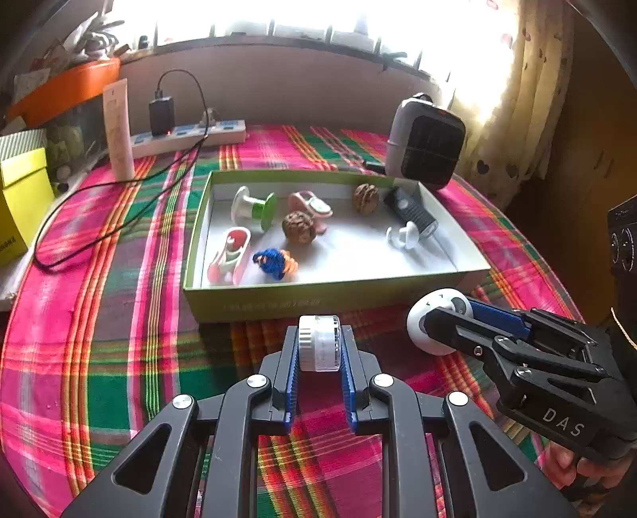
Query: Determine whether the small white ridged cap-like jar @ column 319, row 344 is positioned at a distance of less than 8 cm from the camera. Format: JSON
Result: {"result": false}
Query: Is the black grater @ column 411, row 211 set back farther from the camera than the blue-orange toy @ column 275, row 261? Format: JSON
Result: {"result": true}
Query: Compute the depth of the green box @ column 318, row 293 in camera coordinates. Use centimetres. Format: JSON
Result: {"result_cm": 14.5}
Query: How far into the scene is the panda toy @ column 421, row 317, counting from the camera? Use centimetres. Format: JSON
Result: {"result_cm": 13.7}
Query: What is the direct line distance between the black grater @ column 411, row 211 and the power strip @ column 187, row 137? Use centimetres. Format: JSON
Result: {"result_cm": 35.7}
